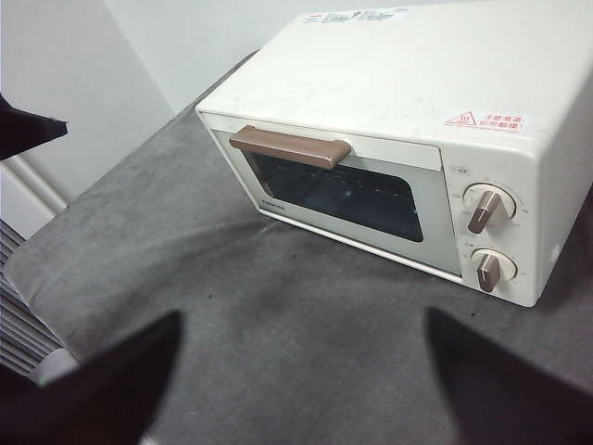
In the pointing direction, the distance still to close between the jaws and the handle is 256 mm.
